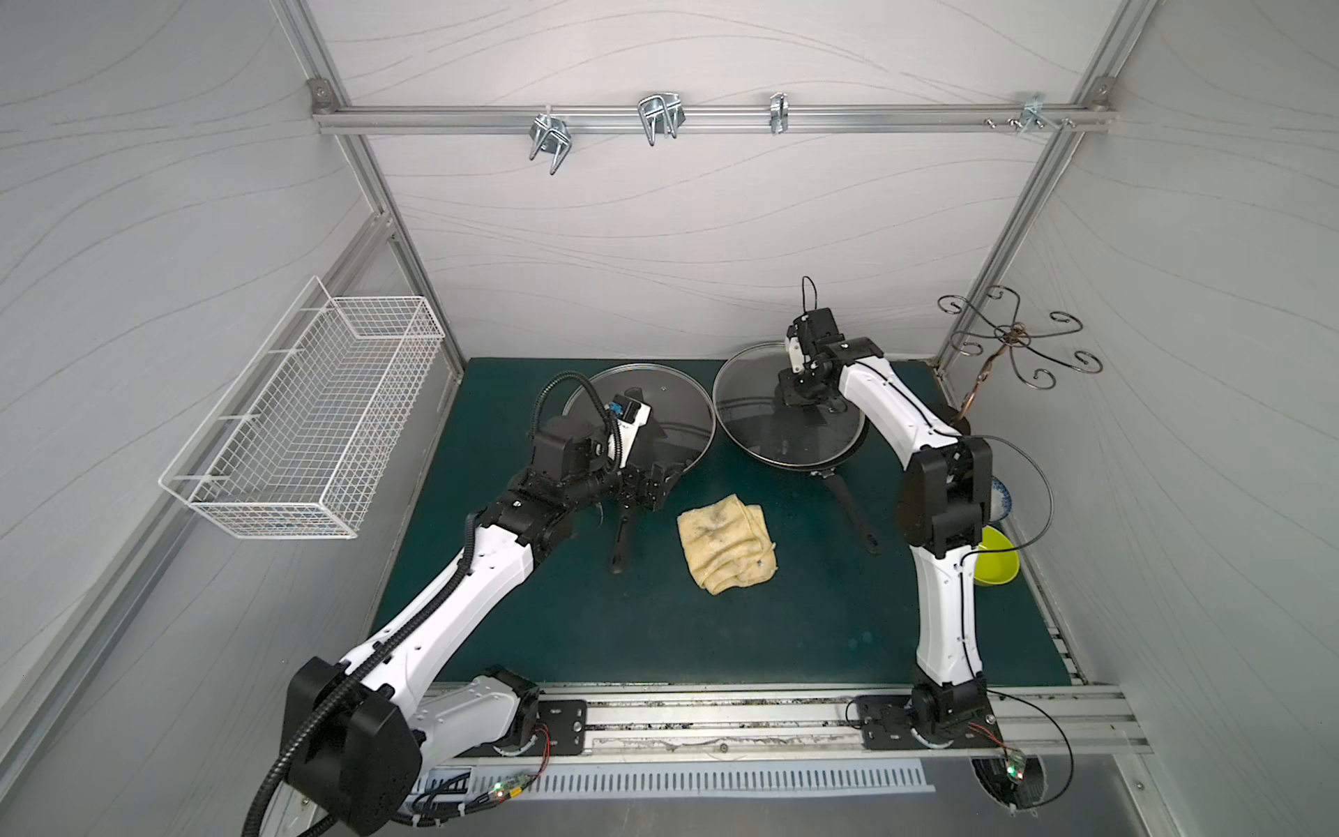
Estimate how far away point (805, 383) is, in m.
0.864
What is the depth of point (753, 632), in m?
0.846
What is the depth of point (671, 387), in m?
1.072
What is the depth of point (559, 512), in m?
0.576
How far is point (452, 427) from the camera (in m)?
1.127
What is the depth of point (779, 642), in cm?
83.4
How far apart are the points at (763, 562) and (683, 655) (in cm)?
20.7
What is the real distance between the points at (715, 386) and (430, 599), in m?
0.697
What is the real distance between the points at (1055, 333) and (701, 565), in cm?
70.8
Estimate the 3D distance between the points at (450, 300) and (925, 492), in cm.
100.9
